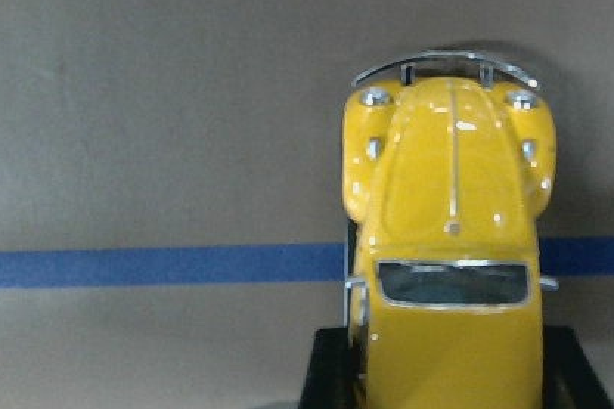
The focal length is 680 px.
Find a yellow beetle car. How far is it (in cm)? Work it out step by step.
Pixel: (447, 143)
Edge pixels: (349, 259), (537, 260)
Apparent size = sqrt((537 - 349)^2 + (260 - 259)^2) = 188 px
Physical size ≈ 3.9 cm
Distance = focal length * physical size / apparent size = 680 * 3.9 / 188 = 14.1 cm
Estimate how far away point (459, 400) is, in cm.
12.9
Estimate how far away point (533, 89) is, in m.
0.172
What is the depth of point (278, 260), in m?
0.177
